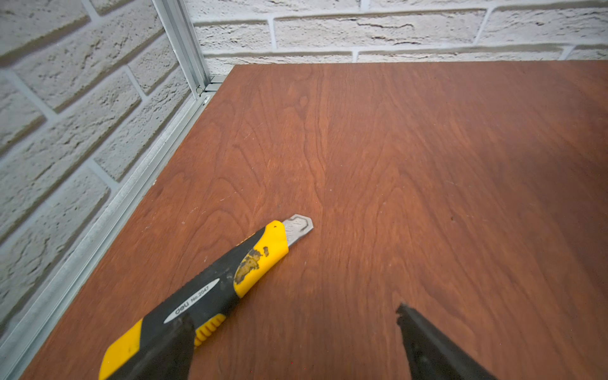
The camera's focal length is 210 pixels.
The front-to-back separation from pixel 294,195 back to pixel 419,37 is 13.6 centimeters.
Looking through the camera, pixel 244,203 is about 20.8 centimeters away.
Measured from the camera, the farther of pixel 239,233 and pixel 376,333 is pixel 239,233.
Looking at pixel 231,346 and pixel 105,208, the one further back is pixel 105,208.
The 3D distance between pixel 294,195 and pixel 244,203 comes to 4.9 centimeters.
